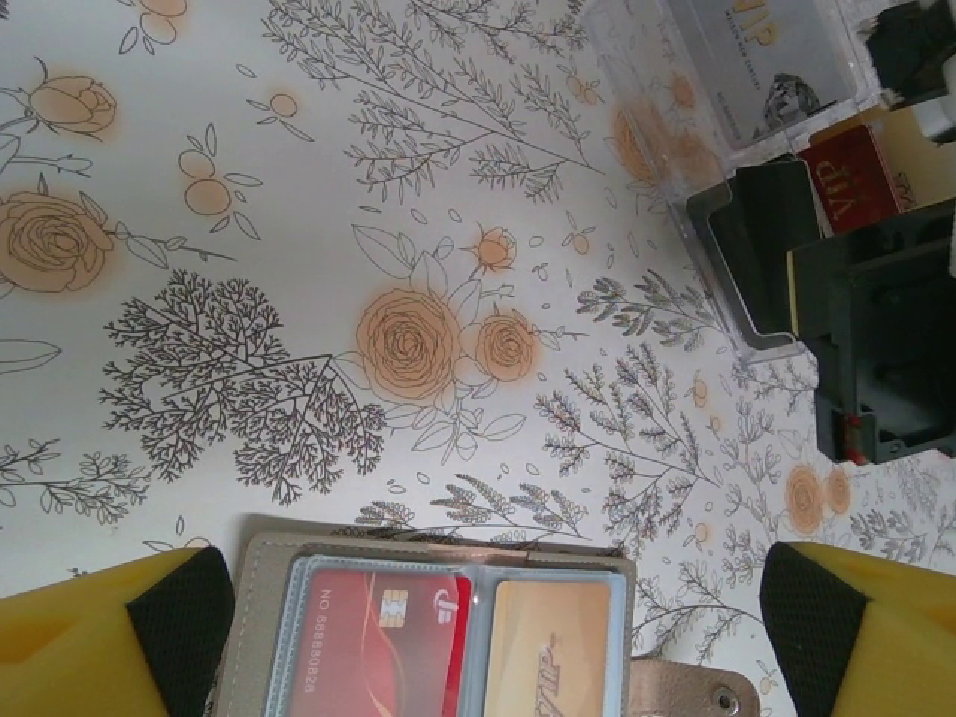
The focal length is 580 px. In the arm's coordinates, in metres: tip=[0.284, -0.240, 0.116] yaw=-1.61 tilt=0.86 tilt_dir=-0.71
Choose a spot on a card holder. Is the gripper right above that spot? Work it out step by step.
Card holder: pixel (278, 560)
Where the gripper would land: (302, 529)
Offset right in the image ≈ -0.008 m
Offset up in the image ≈ -0.008 m
Image right, in the arm's axes = (cos(yaw), sin(yaw)) = (cos(-1.61), sin(-1.61)) = (-0.039, -0.999)
Image up, in the arm's axes = (-sin(yaw), cos(yaw)) = (0.999, -0.039)
Move = offset right * image right + offset up * image up = -0.008 * (-0.039, -0.999) + (-0.008) * (0.999, -0.039) = (-0.008, 0.008) m
Goal = tip + move = (0.284, -0.240) + (-0.008, 0.008) = (0.276, -0.232) m
Length of the move = sqrt((-0.008)^2 + 0.008^2) = 0.011 m
Lined up (within 0.02 m)? 0.011 < 0.02, so yes
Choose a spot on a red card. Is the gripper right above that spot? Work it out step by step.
Red card: pixel (381, 643)
Where the gripper would land: (302, 529)
Offset right in the image ≈ 0.022 m
Offset up in the image ≈ -0.034 m
Image right, in the arm's axes = (cos(yaw), sin(yaw)) = (cos(-1.61), sin(-1.61)) = (-0.039, -0.999)
Image up, in the arm's axes = (-sin(yaw), cos(yaw)) = (0.999, -0.039)
Move = offset right * image right + offset up * image up = 0.022 * (-0.039, -0.999) + (-0.034) * (0.999, -0.039) = (-0.035, -0.021) m
Goal = tip + move = (0.284, -0.240) + (-0.035, -0.021) = (0.249, -0.261) m
Length of the move = sqrt((-0.035)^2 + (-0.021)^2) = 0.041 m
Lined up (within 0.02 m)? 0.041 >= 0.02, so no
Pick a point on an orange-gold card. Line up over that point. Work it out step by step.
Orange-gold card: pixel (545, 650)
Where the gripper would land: (302, 529)
Offset right in the image ≈ 0.087 m
Offset up in the image ≈ -0.048 m
Image right, in the arm's axes = (cos(yaw), sin(yaw)) = (cos(-1.61), sin(-1.61)) = (-0.039, -0.999)
Image up, in the arm's axes = (-sin(yaw), cos(yaw)) = (0.999, -0.039)
Move = offset right * image right + offset up * image up = 0.087 * (-0.039, -0.999) + (-0.048) * (0.999, -0.039) = (-0.051, -0.085) m
Goal = tip + move = (0.284, -0.240) + (-0.051, -0.085) = (0.233, -0.325) m
Length of the move = sqrt((-0.051)^2 + (-0.085)^2) = 0.099 m
Lined up already (within 0.02 m)? 0.099 >= 0.02, so no
